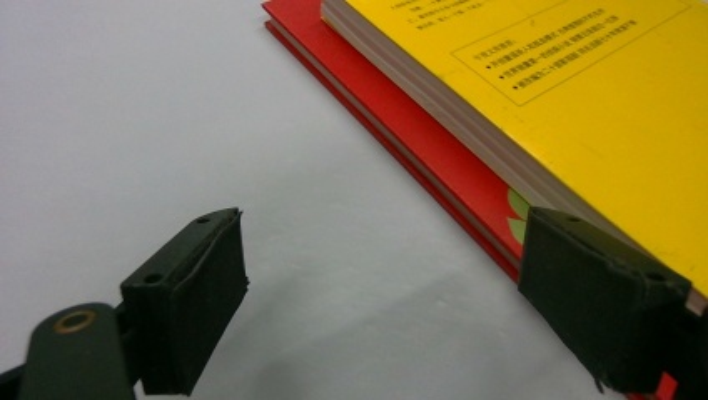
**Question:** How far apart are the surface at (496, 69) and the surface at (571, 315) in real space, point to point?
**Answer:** 91 mm.

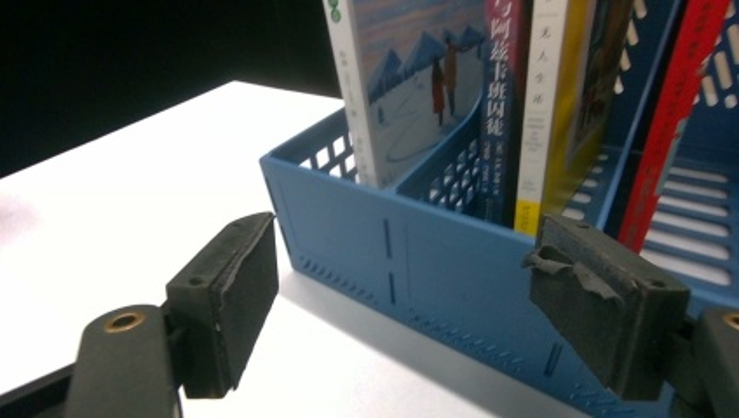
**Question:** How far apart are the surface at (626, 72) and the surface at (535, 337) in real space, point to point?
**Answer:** 255 mm.

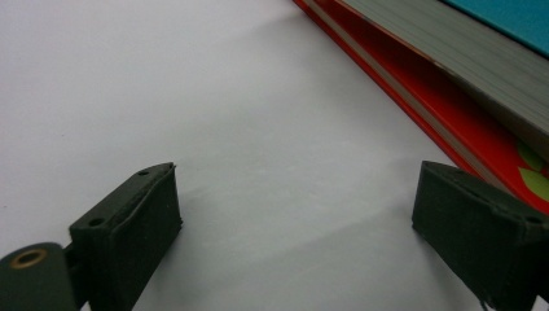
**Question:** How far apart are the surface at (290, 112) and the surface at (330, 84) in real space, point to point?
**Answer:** 25 mm.

